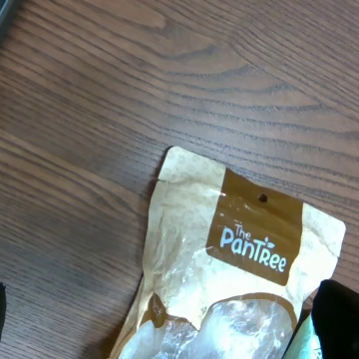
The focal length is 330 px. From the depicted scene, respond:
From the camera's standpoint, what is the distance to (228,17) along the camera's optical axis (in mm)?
236

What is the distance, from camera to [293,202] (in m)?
0.251

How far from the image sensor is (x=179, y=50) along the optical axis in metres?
0.232

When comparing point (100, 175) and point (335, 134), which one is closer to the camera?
point (100, 175)

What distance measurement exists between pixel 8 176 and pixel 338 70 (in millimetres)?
255

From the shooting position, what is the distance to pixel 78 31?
0.219 meters

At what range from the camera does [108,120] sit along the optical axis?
0.227m

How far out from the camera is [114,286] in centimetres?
23.7

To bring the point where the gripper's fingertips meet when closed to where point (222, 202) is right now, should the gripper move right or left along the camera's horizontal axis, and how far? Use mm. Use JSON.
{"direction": "right", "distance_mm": 37}

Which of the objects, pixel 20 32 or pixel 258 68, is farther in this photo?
pixel 258 68

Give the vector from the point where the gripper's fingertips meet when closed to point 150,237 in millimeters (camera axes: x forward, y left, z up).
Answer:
(127, 12, -5)

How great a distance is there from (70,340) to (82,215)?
9.5cm

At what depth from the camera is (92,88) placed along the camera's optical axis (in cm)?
22.4

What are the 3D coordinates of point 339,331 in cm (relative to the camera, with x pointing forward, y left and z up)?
(8.7, -4.1, -3.9)

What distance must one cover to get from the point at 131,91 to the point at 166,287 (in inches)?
5.37

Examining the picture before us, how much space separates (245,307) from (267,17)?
0.207 m

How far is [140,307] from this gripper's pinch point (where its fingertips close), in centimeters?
13.8

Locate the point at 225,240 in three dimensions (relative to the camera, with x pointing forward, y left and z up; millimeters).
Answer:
(216, -30, -40)

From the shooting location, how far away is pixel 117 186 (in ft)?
0.760

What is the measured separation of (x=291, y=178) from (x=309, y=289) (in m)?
0.084

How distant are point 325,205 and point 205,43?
0.505ft

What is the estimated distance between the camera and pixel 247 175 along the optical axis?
0.248m

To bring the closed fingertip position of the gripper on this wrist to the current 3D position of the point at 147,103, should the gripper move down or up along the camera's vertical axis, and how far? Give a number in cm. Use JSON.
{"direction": "up", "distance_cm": 8.9}

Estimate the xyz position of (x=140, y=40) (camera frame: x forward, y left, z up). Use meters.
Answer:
(0.227, 0.028, 0.098)

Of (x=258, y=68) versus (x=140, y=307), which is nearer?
(x=140, y=307)
